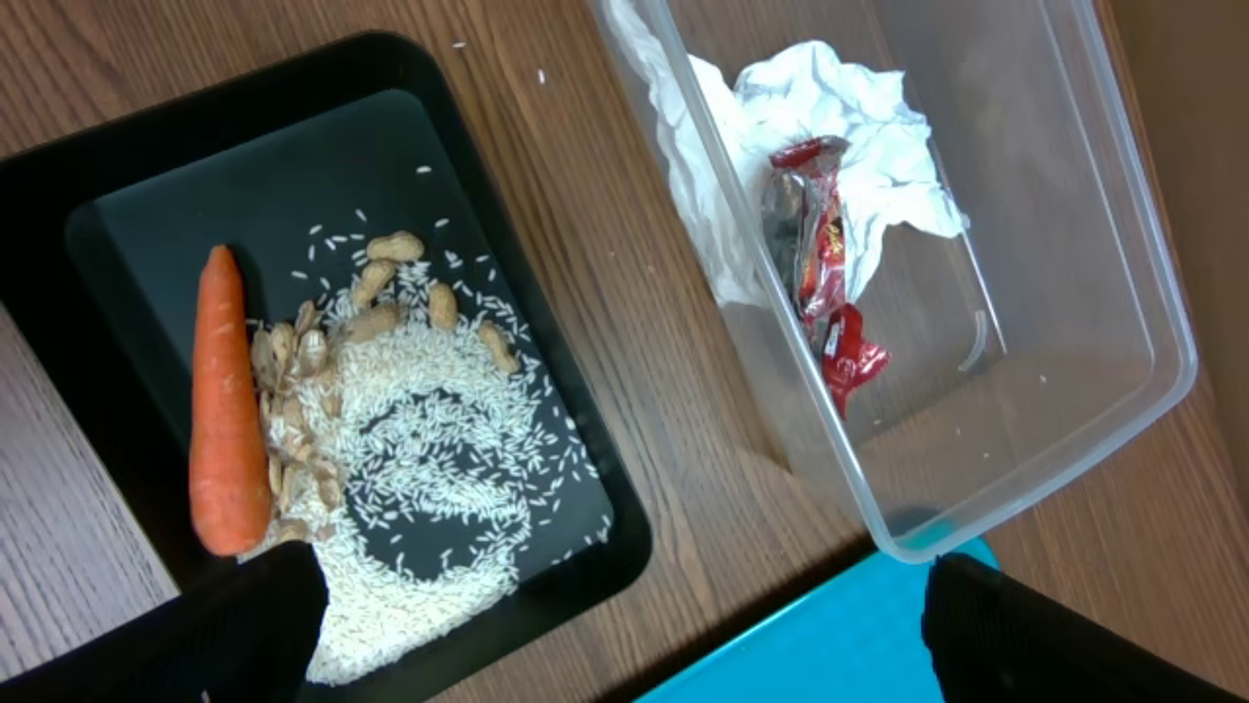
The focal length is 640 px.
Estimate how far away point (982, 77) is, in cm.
33.3
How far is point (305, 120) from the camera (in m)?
0.29
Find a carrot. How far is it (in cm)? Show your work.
Pixel: (231, 498)
Opposite edges: (230, 254), (230, 553)
Apparent size = 553 - 254 = 299 px
Physical size ~ 13.1 cm
Distance = focal length * physical size / apparent size = 640 * 13.1 / 299 = 28.0 cm
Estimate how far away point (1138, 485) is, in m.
0.43
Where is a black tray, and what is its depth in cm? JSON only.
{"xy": [106, 330], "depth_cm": 27.4}
